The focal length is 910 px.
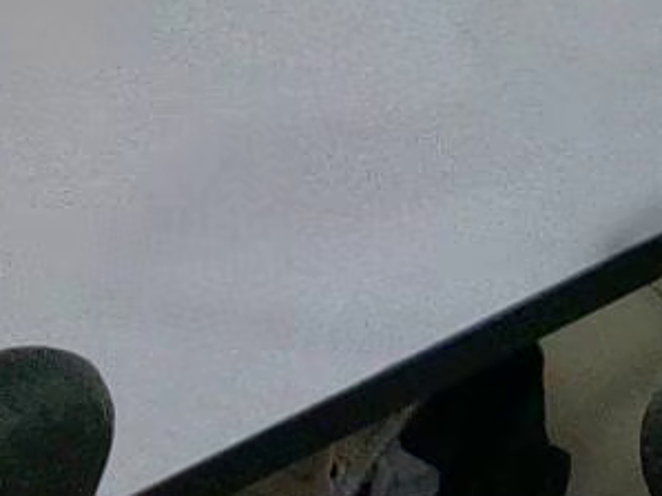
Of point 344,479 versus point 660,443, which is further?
point 344,479

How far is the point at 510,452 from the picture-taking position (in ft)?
2.648

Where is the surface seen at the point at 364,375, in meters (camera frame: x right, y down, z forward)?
(0.007, 0.029, 0.202)

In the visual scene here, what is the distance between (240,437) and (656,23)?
0.562 ft

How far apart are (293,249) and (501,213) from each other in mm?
54

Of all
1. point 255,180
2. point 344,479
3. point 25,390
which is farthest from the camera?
point 344,479

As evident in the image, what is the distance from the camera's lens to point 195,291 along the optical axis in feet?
0.772

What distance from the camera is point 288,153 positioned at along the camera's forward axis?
268 mm

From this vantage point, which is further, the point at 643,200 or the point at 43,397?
the point at 643,200

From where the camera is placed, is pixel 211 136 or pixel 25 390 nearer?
pixel 25 390

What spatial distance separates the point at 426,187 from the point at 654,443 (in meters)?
0.145

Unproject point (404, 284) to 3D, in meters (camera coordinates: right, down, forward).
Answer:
(0.017, 0.009, 0.219)

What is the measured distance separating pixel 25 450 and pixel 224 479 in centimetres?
12.4

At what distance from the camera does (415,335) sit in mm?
207

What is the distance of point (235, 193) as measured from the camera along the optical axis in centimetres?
26.0

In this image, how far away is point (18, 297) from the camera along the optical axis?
251 millimetres

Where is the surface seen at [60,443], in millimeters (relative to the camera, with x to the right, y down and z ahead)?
(-27, 19, 87)

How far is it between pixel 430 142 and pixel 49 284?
113mm

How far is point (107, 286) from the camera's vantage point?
0.244 metres

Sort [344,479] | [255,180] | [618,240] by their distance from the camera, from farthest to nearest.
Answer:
[344,479] → [255,180] → [618,240]

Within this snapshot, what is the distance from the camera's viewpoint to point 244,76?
1.008ft

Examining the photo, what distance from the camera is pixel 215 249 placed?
9.65 inches
